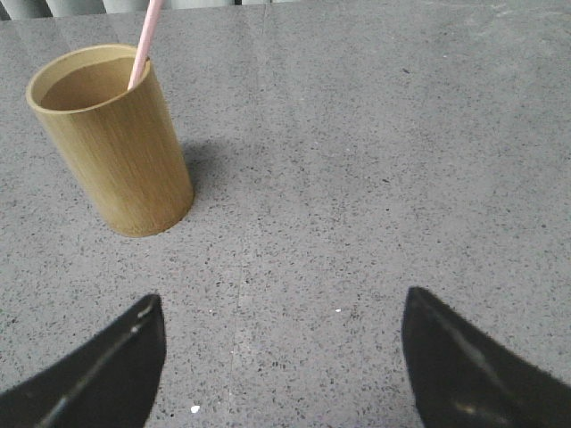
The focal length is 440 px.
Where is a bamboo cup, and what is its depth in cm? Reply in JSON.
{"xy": [111, 133], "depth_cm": 28.0}
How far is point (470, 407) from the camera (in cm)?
7.9
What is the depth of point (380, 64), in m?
0.503
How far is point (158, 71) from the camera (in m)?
0.527
